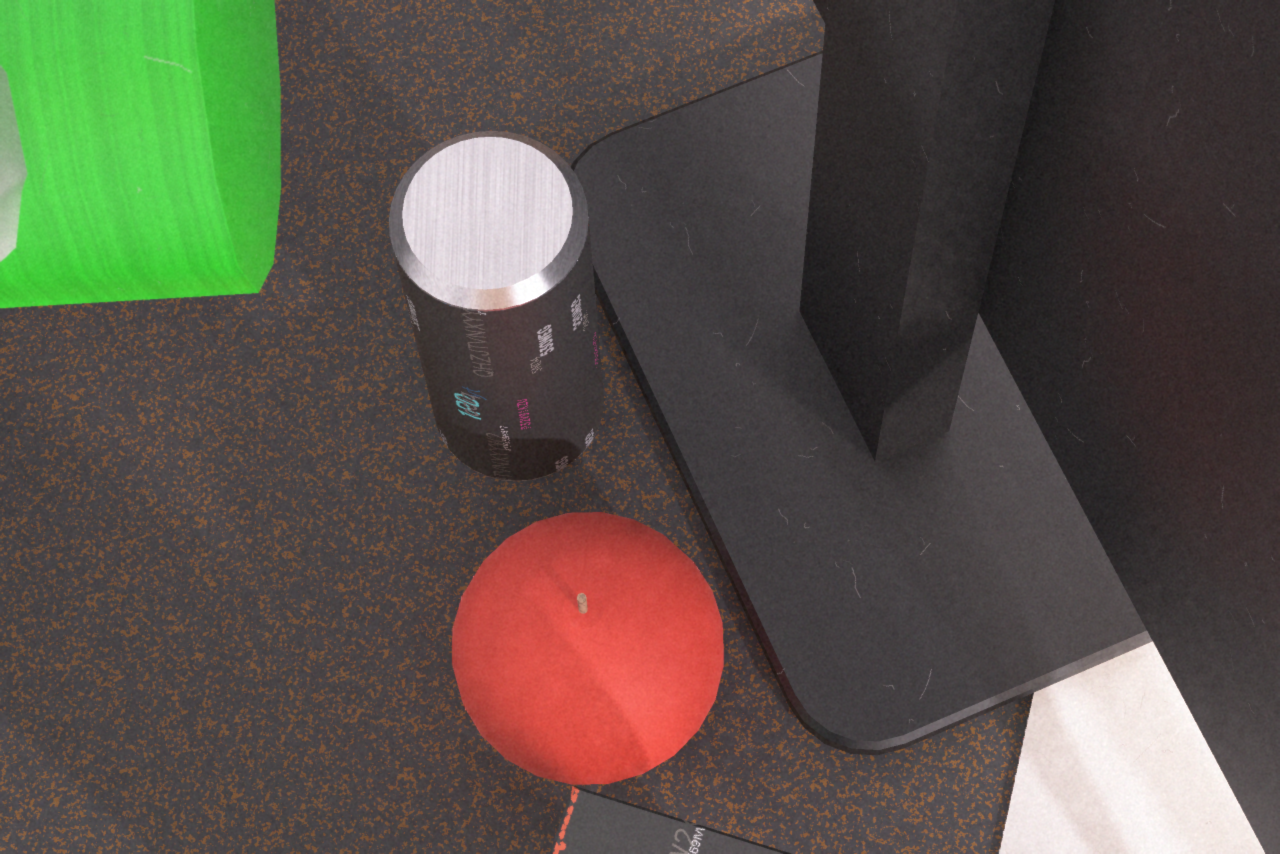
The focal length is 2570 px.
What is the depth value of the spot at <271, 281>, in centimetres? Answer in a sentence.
The spot at <271, 281> sits 82.0 cm from the camera.
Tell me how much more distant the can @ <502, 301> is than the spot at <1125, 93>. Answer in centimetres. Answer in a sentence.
Compared with the spot at <1125, 93>, the can @ <502, 301> is farther from the lens by 13.2 cm.
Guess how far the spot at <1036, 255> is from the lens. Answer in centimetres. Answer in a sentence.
Relative to the camera, the spot at <1036, 255> sits at a depth of 63.9 cm.
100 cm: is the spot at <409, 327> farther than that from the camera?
No
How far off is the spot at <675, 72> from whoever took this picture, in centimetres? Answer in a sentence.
The range from the camera to the spot at <675, 72> is 84.5 cm.
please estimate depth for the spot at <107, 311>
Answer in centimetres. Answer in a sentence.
Measured from the camera, the spot at <107, 311> is 81.7 cm away.
